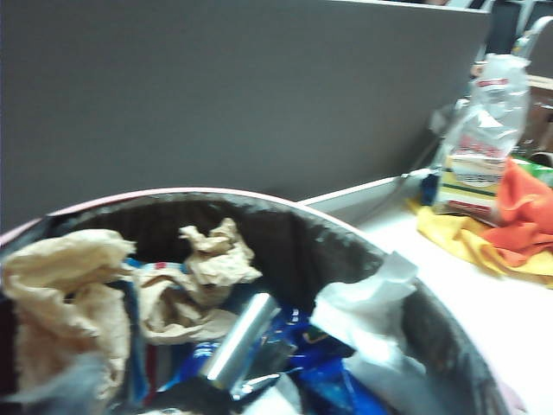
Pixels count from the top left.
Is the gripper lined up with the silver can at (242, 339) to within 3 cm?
No.
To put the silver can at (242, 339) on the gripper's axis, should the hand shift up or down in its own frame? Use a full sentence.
In the gripper's frame, the vertical direction toward the silver can at (242, 339) is down.
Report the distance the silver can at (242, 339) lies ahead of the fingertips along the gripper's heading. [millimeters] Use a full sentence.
The along-axis distance from the fingertips to the silver can at (242, 339) works out to 58 mm.
